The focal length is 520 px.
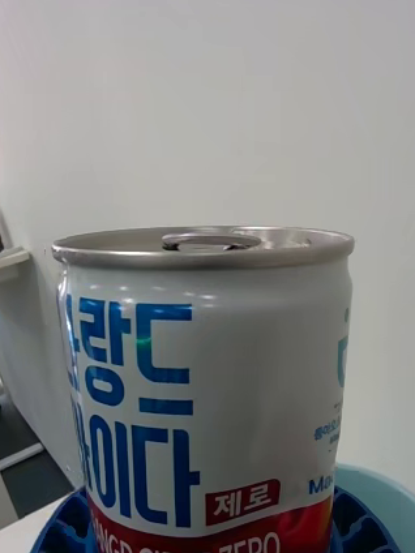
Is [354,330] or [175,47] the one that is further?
[175,47]

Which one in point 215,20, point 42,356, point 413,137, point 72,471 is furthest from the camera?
point 72,471

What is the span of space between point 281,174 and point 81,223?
0.583m

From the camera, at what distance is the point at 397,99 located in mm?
366

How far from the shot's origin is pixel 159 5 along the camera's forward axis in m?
0.573

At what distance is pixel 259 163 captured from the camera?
505mm

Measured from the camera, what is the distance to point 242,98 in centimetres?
50.1

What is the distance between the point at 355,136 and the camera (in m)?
0.403

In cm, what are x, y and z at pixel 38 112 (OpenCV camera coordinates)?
(-31.9, -30.7, 99.8)

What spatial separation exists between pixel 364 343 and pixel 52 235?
87.5 cm

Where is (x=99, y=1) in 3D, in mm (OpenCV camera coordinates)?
(-136, -346, 682)

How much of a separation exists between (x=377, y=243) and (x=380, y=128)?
0.281 feet

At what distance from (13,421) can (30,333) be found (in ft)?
5.091

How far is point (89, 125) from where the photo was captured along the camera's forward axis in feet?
2.682

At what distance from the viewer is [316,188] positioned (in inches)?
17.74

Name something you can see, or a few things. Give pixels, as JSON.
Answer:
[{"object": "glossy printed metal can", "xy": [205, 431]}]

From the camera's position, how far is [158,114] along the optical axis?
2.082 ft

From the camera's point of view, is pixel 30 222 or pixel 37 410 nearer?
pixel 30 222
